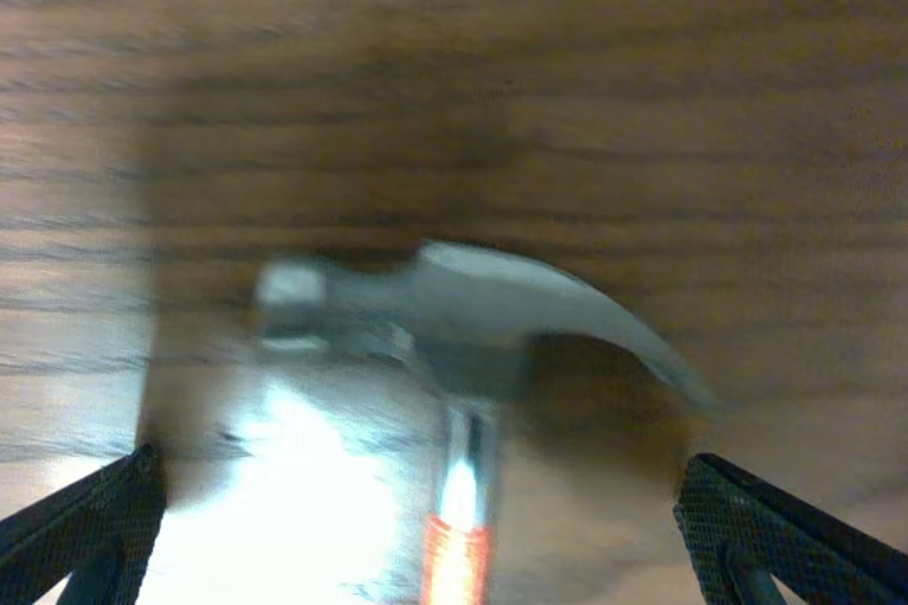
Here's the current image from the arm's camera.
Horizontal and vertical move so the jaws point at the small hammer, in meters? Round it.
right 0.01 m, up 0.03 m
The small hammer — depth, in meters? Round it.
0.09 m
